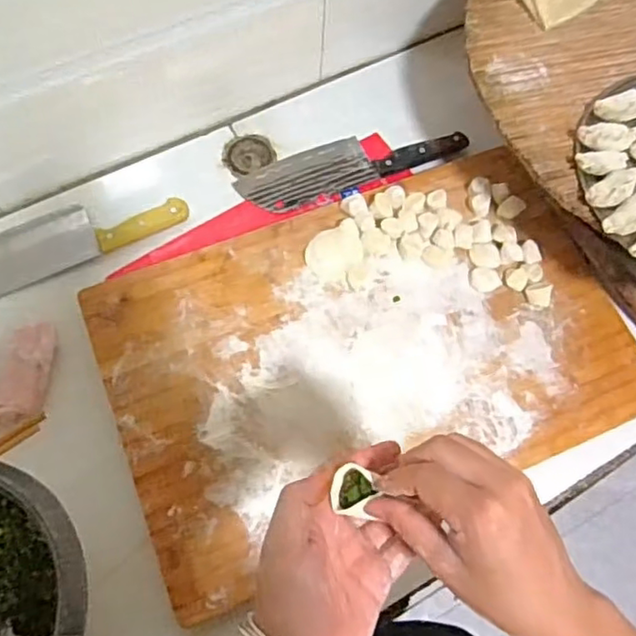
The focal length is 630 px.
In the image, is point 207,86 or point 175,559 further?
point 207,86

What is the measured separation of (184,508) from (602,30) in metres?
0.688

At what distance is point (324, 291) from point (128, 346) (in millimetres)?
226

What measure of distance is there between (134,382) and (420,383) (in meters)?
0.309

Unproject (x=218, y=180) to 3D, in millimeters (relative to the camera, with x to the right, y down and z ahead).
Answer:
(-128, -177, 804)

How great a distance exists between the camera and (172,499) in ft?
2.069

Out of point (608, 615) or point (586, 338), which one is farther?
point (586, 338)

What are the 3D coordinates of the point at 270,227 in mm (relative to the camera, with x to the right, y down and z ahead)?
(-57, -109, 755)

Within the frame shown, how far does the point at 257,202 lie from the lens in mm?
788

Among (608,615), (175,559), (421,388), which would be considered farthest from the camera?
(421,388)

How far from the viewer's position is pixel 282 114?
2.783 ft

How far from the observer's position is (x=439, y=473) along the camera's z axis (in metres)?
0.338

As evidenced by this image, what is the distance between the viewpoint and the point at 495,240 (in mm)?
746

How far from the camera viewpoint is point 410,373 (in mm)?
692

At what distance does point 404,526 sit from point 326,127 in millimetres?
627

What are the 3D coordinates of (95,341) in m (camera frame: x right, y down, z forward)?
(-0.244, 0.025, 0.688)

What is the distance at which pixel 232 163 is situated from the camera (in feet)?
2.671

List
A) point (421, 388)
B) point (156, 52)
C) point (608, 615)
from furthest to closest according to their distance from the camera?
point (156, 52) > point (421, 388) > point (608, 615)

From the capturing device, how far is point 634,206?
599 millimetres

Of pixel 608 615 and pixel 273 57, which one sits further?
pixel 273 57

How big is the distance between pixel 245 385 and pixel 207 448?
76mm

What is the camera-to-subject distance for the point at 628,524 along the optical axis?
1321 millimetres

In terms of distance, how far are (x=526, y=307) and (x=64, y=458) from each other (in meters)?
0.537
